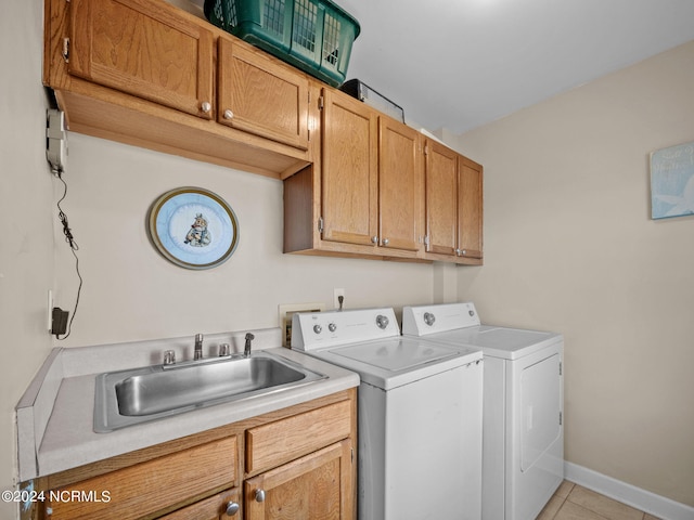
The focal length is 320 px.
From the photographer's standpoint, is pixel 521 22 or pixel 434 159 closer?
pixel 521 22

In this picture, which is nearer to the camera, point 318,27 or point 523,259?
point 318,27

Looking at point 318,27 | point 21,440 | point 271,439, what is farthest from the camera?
point 318,27

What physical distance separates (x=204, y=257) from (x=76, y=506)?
982 mm

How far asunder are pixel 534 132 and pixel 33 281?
9.31 feet

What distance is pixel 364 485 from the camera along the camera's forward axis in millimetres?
1271

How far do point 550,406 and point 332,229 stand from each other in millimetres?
1699

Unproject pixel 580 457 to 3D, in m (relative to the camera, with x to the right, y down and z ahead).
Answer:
(1.51, 1.28, 2.11)

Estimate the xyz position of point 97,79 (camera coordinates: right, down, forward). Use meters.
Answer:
(-0.78, -0.57, 1.02)

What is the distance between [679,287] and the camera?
1773mm

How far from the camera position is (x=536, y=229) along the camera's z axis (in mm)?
2354

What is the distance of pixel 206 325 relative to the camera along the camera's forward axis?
1.54 meters

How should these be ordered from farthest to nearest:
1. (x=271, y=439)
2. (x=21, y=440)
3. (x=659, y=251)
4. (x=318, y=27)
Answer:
(x=659, y=251) > (x=318, y=27) > (x=271, y=439) > (x=21, y=440)

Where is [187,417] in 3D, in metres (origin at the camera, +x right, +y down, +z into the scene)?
(-0.43, 0.42, 0.87)

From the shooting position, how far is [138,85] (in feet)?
3.58

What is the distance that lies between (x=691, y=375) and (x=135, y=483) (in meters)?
2.54

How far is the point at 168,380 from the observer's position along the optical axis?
1.31 metres

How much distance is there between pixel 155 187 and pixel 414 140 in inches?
58.9

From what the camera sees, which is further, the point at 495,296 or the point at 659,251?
the point at 495,296

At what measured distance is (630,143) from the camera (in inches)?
77.2

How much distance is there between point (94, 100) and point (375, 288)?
177cm

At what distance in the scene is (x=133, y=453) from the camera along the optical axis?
0.81 m

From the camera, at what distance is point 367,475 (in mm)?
1265
